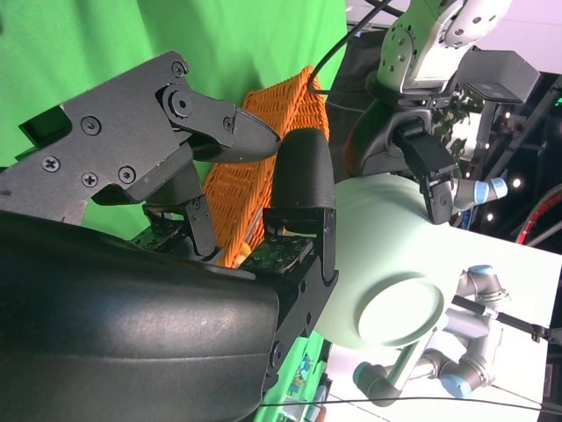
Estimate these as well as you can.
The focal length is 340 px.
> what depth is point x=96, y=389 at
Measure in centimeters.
approximately 6.6 centimeters
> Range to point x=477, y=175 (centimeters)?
approximately 613.7 centimeters
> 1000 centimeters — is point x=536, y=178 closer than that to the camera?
yes
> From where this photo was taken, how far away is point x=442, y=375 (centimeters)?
approximately 150.0 centimeters
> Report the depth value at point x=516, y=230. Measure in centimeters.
approximately 591.6 centimeters
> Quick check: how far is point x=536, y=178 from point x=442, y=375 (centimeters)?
approximately 589.3 centimeters
